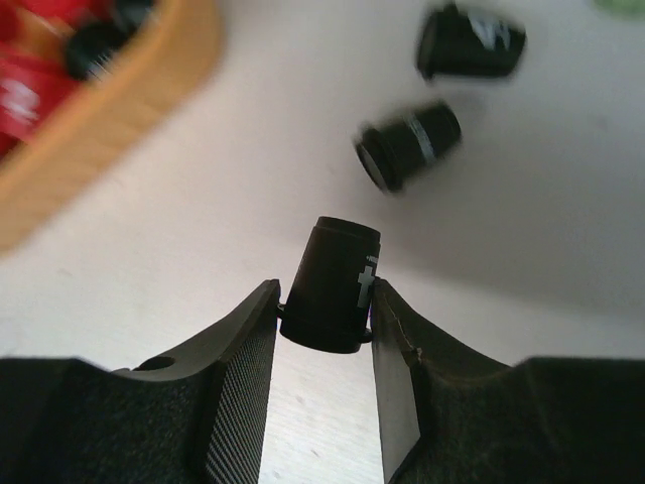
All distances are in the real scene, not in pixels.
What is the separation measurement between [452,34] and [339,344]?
5.47 inches

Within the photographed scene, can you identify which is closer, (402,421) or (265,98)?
(402,421)

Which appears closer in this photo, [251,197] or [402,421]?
[402,421]

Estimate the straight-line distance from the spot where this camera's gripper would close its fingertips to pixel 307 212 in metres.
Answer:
0.072

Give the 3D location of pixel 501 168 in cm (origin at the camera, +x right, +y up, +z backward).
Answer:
(8.7, 3.8, -19.6)

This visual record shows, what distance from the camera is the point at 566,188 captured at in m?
0.191

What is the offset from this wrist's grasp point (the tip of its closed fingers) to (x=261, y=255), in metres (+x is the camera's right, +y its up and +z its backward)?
(-0.029, 0.012, -0.068)

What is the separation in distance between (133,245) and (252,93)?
0.363 ft

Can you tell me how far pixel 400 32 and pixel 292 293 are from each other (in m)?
0.151

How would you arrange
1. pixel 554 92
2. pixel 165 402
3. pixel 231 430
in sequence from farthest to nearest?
1. pixel 554 92
2. pixel 231 430
3. pixel 165 402

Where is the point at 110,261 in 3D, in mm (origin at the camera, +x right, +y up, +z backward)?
(-127, -10, -232)

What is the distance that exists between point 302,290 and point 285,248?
8.3 cm

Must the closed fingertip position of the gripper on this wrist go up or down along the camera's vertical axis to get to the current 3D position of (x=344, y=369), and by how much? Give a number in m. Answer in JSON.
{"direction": "down", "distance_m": 0.048}

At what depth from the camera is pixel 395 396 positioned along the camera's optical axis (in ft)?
0.273

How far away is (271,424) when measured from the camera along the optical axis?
0.217 m

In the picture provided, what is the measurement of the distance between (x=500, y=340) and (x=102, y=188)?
0.236m

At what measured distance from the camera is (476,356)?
7.8 centimetres

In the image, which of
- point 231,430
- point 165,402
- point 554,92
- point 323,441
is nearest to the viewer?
point 165,402

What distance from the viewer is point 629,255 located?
187 mm

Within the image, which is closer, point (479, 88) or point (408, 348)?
point (408, 348)

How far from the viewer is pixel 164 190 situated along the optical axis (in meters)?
0.225

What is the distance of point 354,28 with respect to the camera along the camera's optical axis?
0.206m

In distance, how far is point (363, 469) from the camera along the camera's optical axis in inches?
8.24

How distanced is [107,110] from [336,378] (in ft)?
0.553

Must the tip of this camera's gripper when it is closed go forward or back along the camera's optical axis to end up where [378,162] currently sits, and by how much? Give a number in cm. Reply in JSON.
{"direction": "forward", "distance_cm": 2.6}

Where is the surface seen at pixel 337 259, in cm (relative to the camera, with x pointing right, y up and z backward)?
(0.4, -0.5, -13.3)

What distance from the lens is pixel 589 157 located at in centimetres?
18.9
